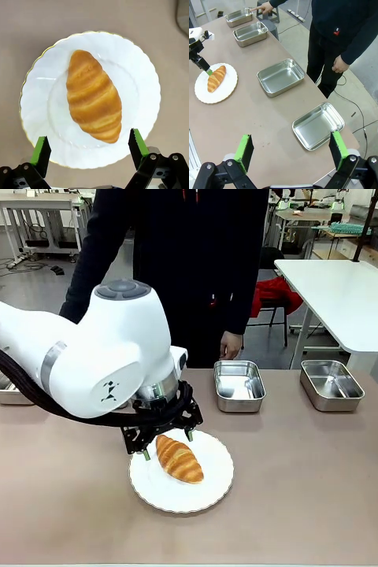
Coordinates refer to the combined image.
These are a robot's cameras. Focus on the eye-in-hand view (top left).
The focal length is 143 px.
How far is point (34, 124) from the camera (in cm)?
20.0
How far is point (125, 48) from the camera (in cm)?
18.5
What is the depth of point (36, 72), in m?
0.18
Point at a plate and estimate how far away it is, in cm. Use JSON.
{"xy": [35, 98], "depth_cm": 19.0}
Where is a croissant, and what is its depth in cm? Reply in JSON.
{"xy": [93, 100], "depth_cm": 16.8}
